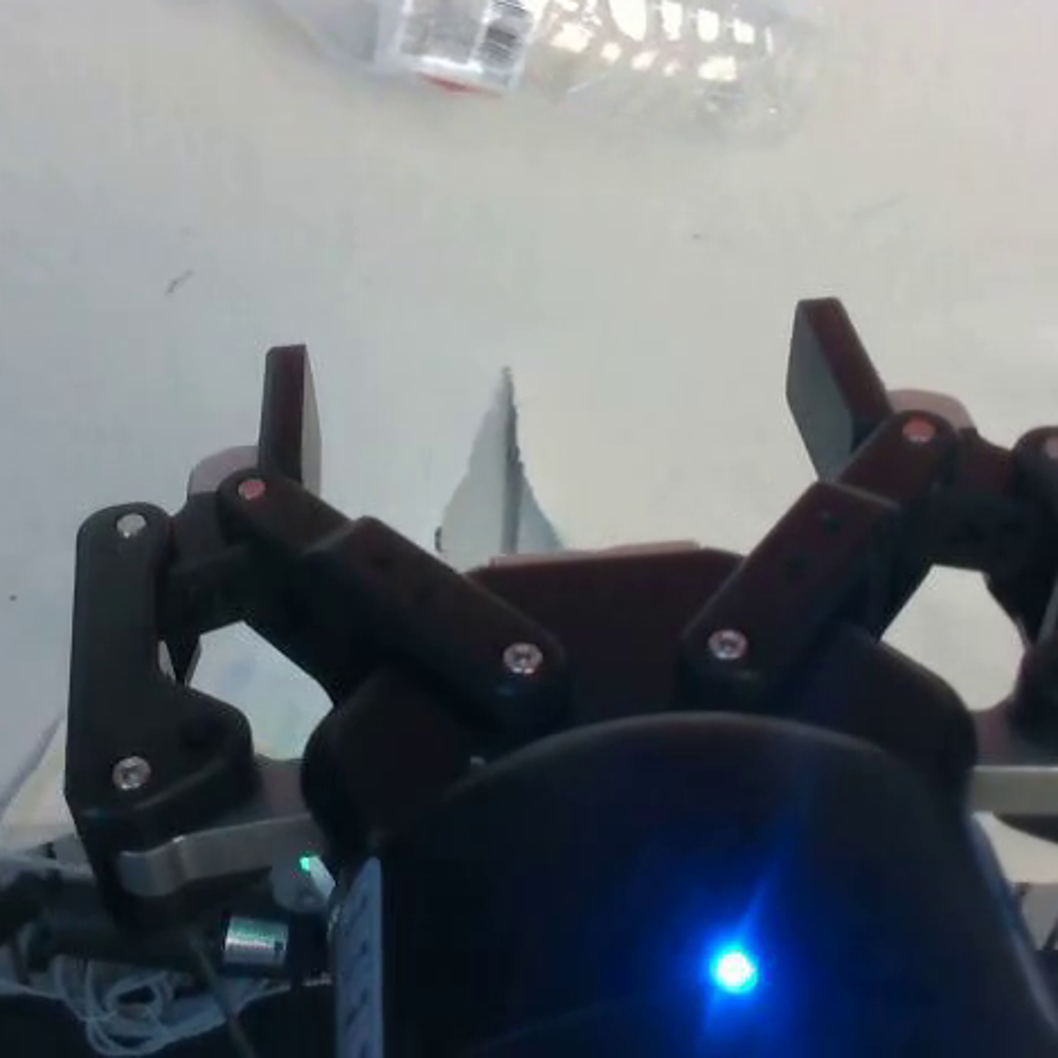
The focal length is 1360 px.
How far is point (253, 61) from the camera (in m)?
0.539
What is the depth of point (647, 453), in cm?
67.1
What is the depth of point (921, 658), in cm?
77.3
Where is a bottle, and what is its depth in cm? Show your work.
Pixel: (687, 55)
Endpoints: (338, 56), (818, 56)
Span in pixels = 818 - 338 = 480 px
Actual span ~ 18.8 cm
Depth = focal length * actual span / span in pixels = 1360 * 18.8 / 480 = 53.3 cm
